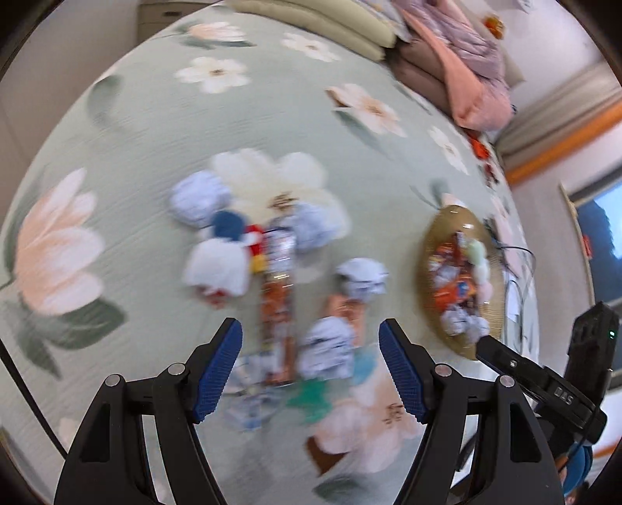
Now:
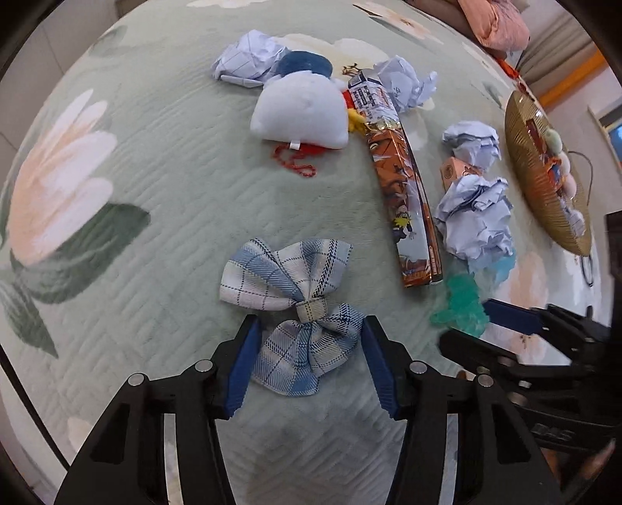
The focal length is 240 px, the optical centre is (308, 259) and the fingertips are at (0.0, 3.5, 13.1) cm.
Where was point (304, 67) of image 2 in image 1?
[225, 234]
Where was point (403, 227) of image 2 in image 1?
[269, 350]
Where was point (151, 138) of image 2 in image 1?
[126, 255]
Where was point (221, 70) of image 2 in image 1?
[174, 208]
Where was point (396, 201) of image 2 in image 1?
[267, 334]
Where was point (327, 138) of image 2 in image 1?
[230, 291]
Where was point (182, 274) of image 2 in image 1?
[146, 355]
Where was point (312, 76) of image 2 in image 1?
[227, 246]
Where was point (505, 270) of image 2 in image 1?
[363, 375]
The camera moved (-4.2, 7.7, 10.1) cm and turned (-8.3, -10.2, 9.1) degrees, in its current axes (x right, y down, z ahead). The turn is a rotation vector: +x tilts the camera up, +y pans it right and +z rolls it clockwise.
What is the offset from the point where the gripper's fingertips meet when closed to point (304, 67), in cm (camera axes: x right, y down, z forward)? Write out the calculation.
Match in image 1: (225, 234)
Lens distortion: too large to triangulate
Estimated depth ≈ 11.6 cm
Right of the camera ≈ -0.3 cm
Down from the camera ≈ -12.2 cm
Offset = (right, down, depth) − fingertips = (-0.3, -12.2, 11.6) − (0.0, 3.5, 13.1) = (-0.3, -15.7, -1.5) cm
Between the fingers? no
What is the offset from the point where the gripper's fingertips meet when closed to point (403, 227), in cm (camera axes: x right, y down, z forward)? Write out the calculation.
Match in image 1: (269, 350)
Lens distortion: too large to triangulate
Estimated depth ≈ 13.4 cm
Right of the camera ≈ 5.7 cm
Down from the camera ≈ -2.0 cm
Offset = (right, down, depth) − fingertips = (5.7, -2.0, 13.4) − (0.0, 3.5, 13.1) = (5.7, -5.5, 0.3) cm
Between the fingers? no
